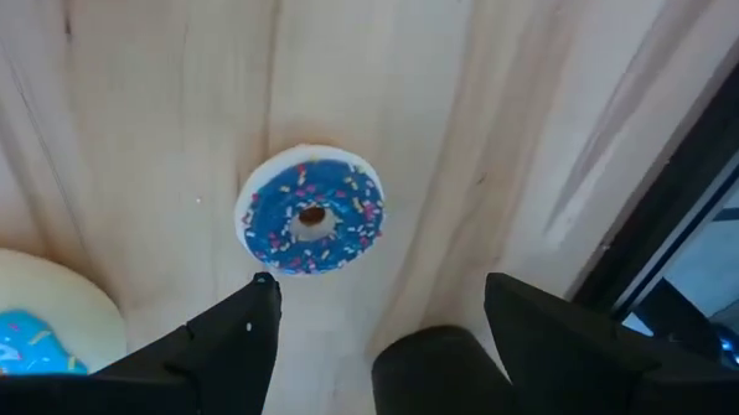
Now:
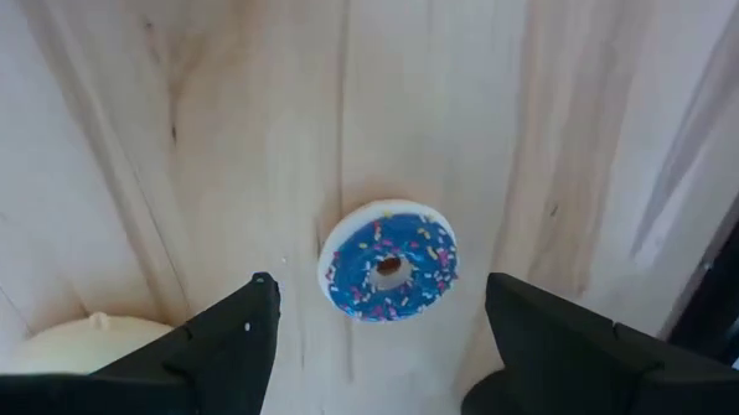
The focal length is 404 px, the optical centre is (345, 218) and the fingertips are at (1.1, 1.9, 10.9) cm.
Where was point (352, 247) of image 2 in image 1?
[274, 191]
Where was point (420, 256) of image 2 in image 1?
[345, 207]
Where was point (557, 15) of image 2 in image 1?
out of view
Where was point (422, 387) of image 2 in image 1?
[337, 346]
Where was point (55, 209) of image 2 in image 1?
out of view
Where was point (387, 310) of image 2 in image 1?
[306, 262]
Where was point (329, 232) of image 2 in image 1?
[250, 173]
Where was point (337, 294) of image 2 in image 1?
[253, 240]
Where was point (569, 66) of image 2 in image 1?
[516, 25]
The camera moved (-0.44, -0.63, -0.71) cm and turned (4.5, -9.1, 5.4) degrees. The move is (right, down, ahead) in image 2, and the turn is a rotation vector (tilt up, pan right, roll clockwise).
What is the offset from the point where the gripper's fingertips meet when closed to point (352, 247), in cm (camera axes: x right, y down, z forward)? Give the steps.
Same point in image 1: (274, 191)
Lens distortion: small
Corrected for the turn = (274, 191) rotated by (-4.5, 9.1, -5.4) degrees = (338, 227)
Parallax in y = 227 - 247 = -20 px
Pixels from centre = 227 - 218 = 9 px
Depth = (focal length × move down - pixels from centre × move ahead) / parallax = (404 × (-0.63) - 9 × (-0.71)) / (-20) = (-254.52 - (-6.39)) / (-20) = -248.13 / (-20) = 12.4 cm
Right of the camera = (x - centre x) × depth / focal length = (352 - 345) × 12.4 / 404 = 0.2 cm
Down from the camera = (y - centre y) × depth / focal length = (247 - 218) × 12.4 / 404 = 0.9 cm
From the fingertips = (right, down, depth) - fingertips = (0.2, 0.9, 12.4) - (1.1, 1.9, 10.9) = (-0.9, -1.0, 1.5) cm
Between the fingers? no
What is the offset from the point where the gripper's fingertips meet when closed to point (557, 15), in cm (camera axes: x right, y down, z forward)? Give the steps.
Same point in image 1: out of view, so can't triangulate
Depth by eye ≈ 11.0 cm
Right of the camera = (x - centre x) × depth / focal length = (557 - 345) × 11.0 / 404 = 5.8 cm
Down from the camera = (y - centre y) × depth / focal length = (15 - 218) × 11.0 / 404 = -5.5 cm
From the fingertips = (right, down, depth) - fingertips = (5.8, -5.5, 11.0) - (1.1, 1.9, 10.9) = (4.7, -7.4, 0.1) cm
Between the fingers? no
